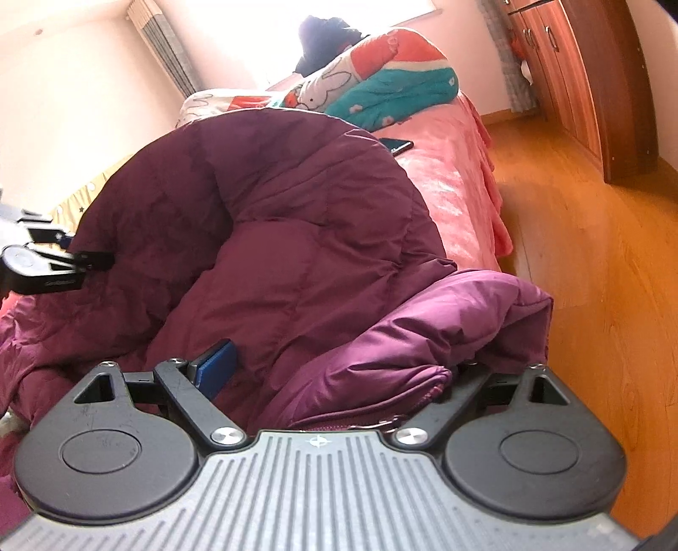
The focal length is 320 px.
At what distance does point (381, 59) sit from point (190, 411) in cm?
68.9

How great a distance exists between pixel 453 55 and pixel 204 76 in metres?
1.75

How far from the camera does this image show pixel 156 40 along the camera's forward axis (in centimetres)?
160.8

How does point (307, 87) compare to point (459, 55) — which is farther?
point (459, 55)

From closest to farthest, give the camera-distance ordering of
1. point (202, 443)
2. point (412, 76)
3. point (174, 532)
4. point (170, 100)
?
1. point (174, 532)
2. point (202, 443)
3. point (412, 76)
4. point (170, 100)

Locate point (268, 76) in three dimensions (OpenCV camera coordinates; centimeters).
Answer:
(-46.7, -142.2, 182.1)

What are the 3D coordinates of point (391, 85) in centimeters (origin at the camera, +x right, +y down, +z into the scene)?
(11.1, -39.5, 54.2)

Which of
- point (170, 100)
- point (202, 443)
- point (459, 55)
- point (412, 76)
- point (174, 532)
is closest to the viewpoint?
point (174, 532)

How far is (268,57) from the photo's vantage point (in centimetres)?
172.9

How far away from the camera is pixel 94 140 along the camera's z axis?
1467mm

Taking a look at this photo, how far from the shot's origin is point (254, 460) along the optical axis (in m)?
0.05

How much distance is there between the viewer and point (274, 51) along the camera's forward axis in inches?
66.62

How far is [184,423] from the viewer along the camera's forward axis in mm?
66

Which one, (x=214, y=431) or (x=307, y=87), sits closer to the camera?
(x=214, y=431)

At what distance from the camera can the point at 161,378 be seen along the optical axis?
8.0cm

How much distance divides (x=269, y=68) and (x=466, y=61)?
129.5 centimetres

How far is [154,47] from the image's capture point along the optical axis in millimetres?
1643

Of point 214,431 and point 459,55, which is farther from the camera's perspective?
point 459,55

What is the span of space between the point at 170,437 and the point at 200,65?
102.82 inches

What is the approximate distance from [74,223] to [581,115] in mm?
2505

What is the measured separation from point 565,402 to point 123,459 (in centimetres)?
10.4

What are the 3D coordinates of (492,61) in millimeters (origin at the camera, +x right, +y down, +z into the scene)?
(930, -1317, 1379)

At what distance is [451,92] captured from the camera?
54.0cm
